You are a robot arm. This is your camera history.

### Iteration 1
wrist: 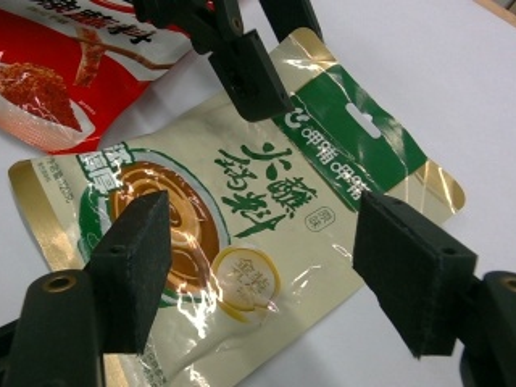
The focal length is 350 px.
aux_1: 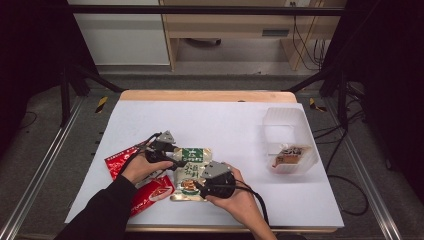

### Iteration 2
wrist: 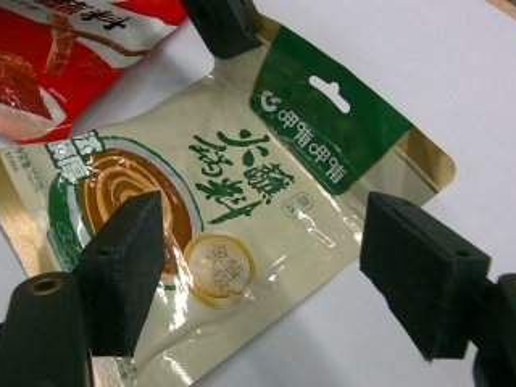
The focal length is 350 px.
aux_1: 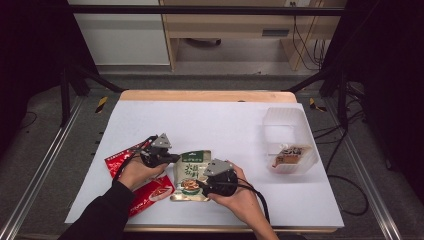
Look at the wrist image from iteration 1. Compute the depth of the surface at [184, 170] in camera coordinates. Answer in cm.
15.2 cm
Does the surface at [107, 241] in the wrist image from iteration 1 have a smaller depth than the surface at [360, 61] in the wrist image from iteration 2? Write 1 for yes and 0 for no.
1
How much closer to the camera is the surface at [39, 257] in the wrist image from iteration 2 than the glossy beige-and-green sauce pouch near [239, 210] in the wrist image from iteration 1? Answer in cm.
2.8 cm
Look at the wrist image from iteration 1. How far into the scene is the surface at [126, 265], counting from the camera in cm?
6.6 cm
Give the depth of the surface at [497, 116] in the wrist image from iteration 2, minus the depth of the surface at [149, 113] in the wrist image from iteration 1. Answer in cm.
5.9 cm
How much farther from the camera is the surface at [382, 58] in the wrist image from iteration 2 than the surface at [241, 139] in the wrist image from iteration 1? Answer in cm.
7.6 cm
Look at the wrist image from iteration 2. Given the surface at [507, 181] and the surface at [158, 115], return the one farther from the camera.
the surface at [507, 181]
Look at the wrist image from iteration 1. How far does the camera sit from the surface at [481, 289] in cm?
6.9 cm
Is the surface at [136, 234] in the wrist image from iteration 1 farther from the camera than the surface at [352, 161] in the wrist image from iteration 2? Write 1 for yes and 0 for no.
0
